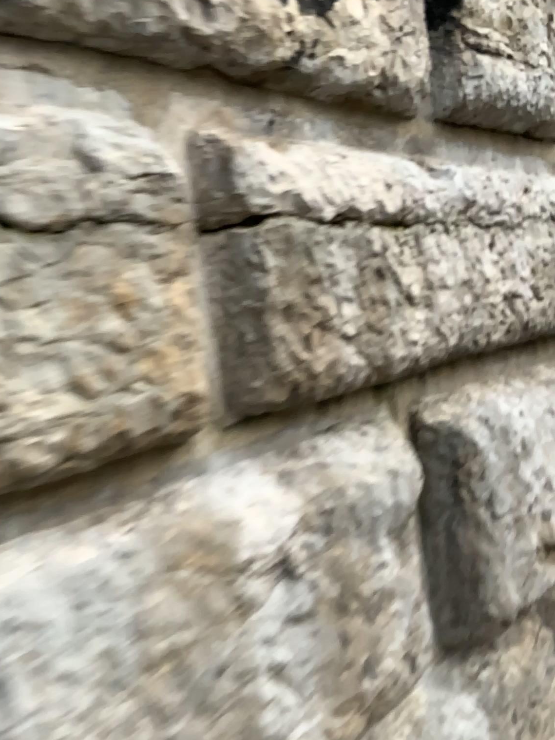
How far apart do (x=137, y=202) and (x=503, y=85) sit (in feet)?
3.11

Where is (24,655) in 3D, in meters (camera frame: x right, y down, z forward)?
(-0.22, 0.24, 0.69)

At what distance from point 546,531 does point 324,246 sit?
0.77m

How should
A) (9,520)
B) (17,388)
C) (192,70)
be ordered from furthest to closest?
(192,70) → (9,520) → (17,388)

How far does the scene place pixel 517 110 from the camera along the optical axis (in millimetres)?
1520

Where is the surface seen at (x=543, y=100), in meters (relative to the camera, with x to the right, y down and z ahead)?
(0.55, -0.56, 1.60)

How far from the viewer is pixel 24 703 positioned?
0.69 meters

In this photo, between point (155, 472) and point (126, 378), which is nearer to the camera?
point (126, 378)

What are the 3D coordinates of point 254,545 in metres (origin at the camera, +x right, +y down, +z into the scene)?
(-0.03, 0.20, 0.91)

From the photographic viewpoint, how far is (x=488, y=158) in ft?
5.07

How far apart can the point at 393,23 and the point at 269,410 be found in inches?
25.5

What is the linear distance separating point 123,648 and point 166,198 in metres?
0.45

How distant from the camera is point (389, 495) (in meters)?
1.14

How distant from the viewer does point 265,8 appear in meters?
0.98

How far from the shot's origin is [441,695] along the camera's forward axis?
1229 millimetres

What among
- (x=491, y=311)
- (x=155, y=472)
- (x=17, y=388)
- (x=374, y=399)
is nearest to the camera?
(x=17, y=388)

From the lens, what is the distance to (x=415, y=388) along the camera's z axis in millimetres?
1321

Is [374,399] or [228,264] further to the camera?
[374,399]

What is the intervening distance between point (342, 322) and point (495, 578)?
1.83 feet

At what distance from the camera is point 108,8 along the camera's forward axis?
2.66 feet

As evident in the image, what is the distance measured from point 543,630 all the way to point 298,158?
1.05 m

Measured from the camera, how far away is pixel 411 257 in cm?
119

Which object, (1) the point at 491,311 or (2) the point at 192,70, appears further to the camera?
(1) the point at 491,311
